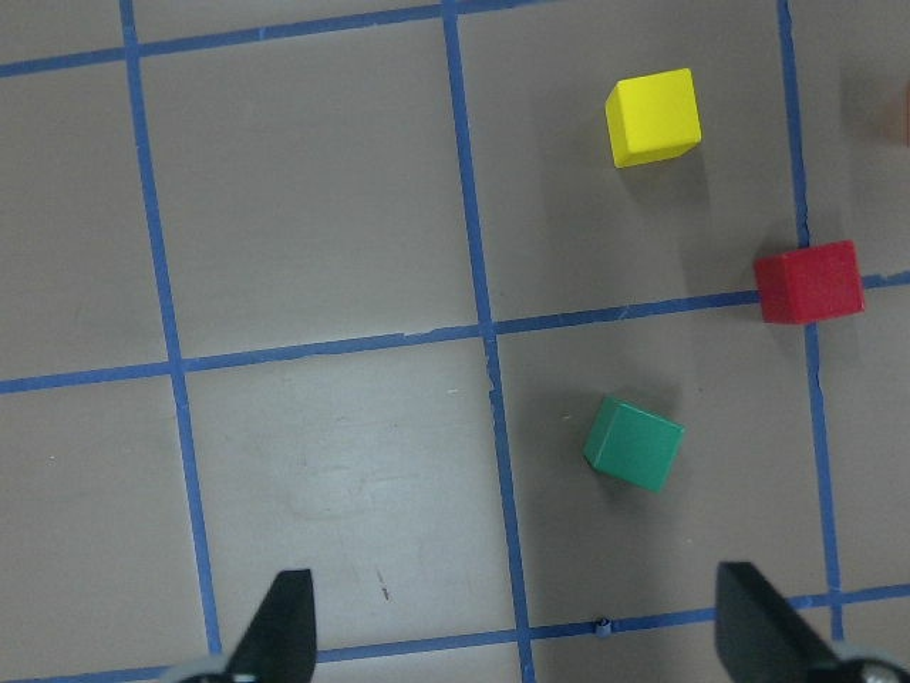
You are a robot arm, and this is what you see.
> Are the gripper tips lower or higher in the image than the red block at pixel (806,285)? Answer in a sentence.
The gripper tips are lower in the image.
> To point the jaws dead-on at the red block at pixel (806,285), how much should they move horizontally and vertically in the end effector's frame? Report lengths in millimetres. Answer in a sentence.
In gripper coordinates, pointing the fingers straight at the red block at pixel (806,285) calls for a shift of 220 millimetres to the right and 64 millimetres up.
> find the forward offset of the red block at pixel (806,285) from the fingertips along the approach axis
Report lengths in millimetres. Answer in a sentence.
To be level with the red block at pixel (806,285), the gripper must still advance 295 millimetres.
